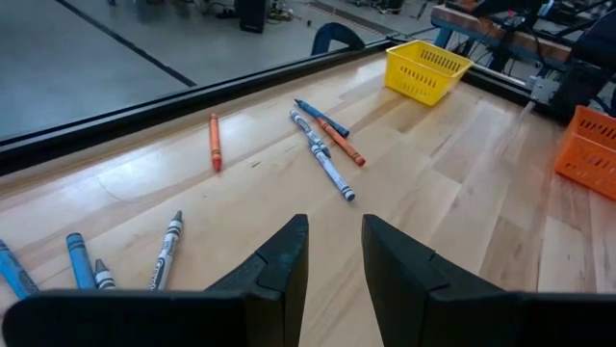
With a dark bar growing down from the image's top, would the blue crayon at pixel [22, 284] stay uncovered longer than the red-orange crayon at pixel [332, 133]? yes
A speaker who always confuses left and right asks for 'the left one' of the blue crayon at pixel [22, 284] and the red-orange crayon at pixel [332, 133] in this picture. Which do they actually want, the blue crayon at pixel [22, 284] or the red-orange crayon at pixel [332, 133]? the red-orange crayon
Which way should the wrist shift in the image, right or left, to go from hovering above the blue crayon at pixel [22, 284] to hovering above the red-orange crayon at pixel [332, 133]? right
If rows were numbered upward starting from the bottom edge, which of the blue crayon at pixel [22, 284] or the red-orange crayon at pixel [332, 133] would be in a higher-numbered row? the red-orange crayon
